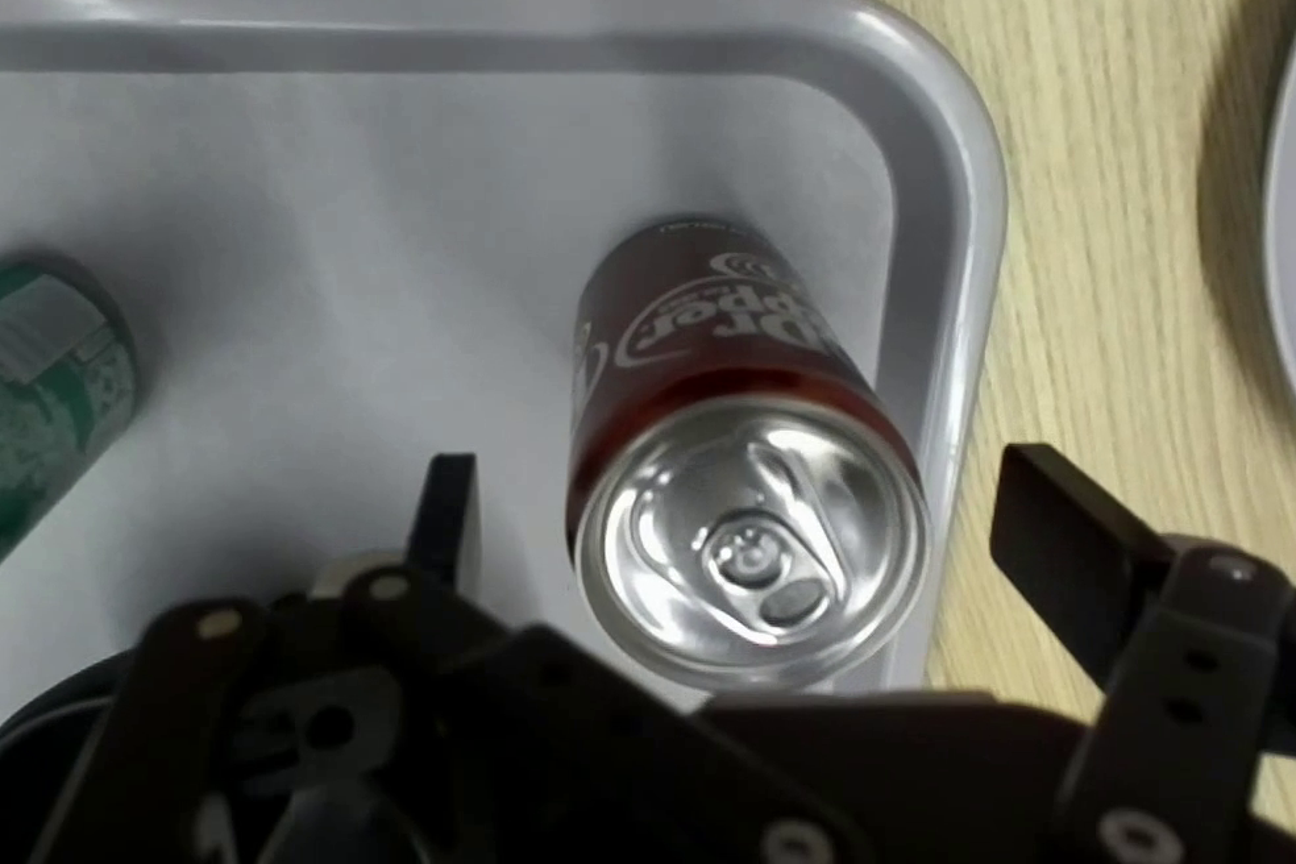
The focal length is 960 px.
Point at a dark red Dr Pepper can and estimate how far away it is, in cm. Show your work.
Location: (743, 503)
Endpoints: (572, 455), (910, 455)
Apparent span = 910 - 572 = 338 px
True span ≈ 5.0 cm
Depth = focal length × true span / apparent span = 960 × 5.0 / 338 = 14.2 cm
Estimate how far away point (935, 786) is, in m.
0.082
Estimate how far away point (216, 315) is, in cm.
24.7
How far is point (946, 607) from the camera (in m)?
0.276
